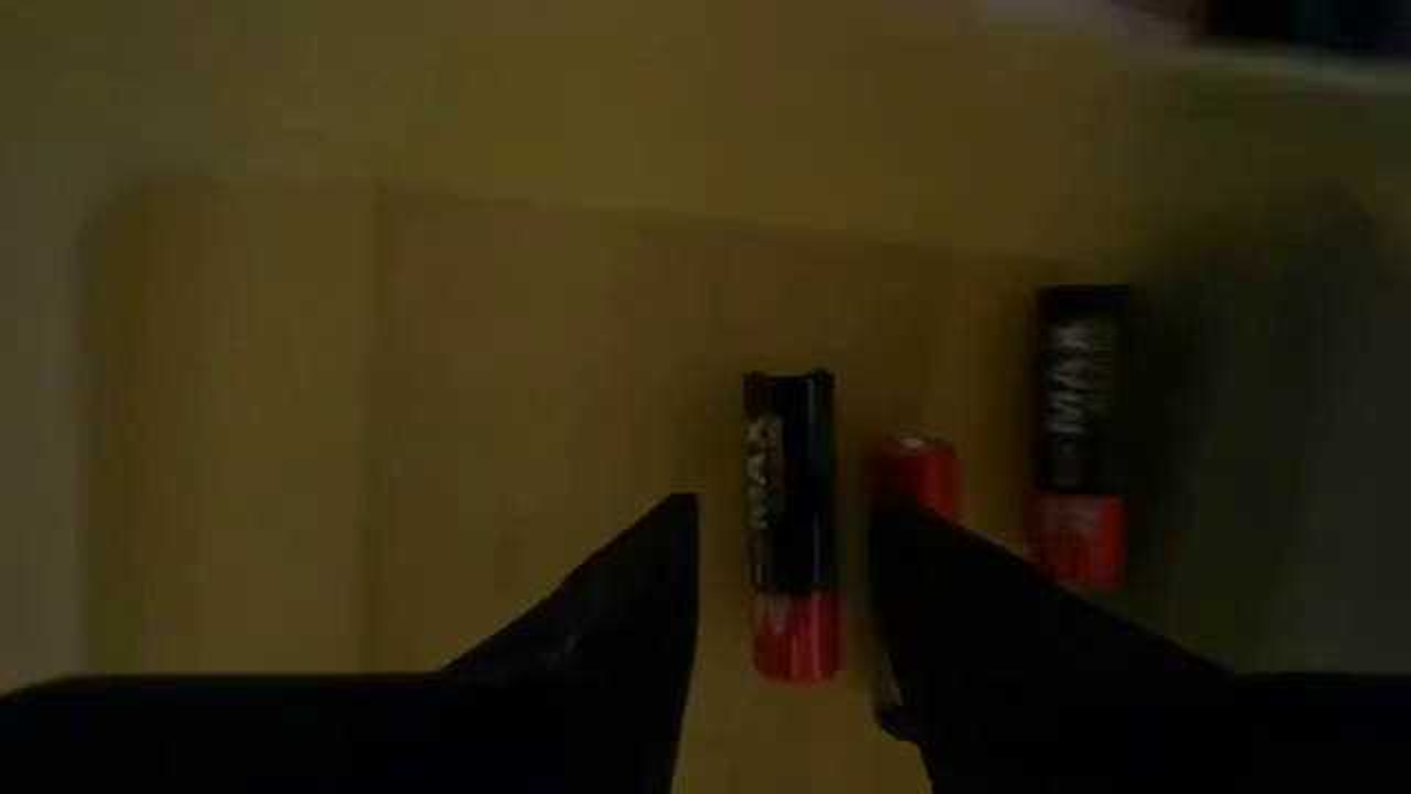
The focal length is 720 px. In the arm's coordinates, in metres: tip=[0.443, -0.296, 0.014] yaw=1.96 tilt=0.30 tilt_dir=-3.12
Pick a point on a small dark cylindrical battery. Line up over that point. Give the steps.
Small dark cylindrical battery: at (1085, 312)
Going straight down, the gripper lands at: (781, 522)
Gap right in the picture ≈ 0.055 m
Gap up in the picture ≈ 0.033 m
Picture right, in the arm's axes = (cos(yaw), sin(yaw)) = (cos(1.96), sin(1.96)) = (-0.379, 0.925)
Picture up, in the arm's axes = (-sin(yaw), cos(yaw)) = (-0.925, -0.379)
Move = gap right × picture right + gap up × picture up = 0.055 × (-0.379, 0.925) + 0.033 × (-0.925, -0.379) = (-0.051, 0.038) m
Target = tip + move = (0.443, -0.296) + (-0.051, 0.038) = (0.392, -0.258) m
Distance to move = √((-0.051)² + 0.038²) = 0.064 m
Lined up to begin with (within 0.02 m)? 0.064 ≥ 0.02, so no
